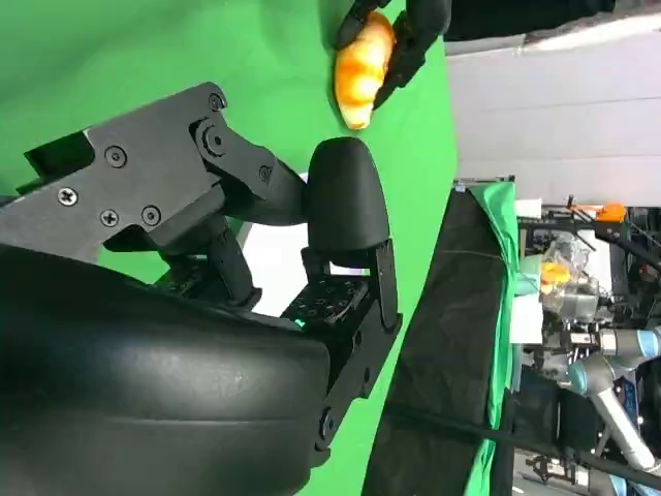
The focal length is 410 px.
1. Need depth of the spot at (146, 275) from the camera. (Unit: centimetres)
24.0 cm.
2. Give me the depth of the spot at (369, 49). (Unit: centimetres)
38.7 cm.
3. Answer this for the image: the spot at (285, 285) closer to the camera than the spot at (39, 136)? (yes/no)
No.
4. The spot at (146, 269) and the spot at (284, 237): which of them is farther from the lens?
The spot at (284, 237).
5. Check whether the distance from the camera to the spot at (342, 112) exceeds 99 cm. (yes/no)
No.
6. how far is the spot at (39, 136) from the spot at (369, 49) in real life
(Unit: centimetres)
30.1 cm.
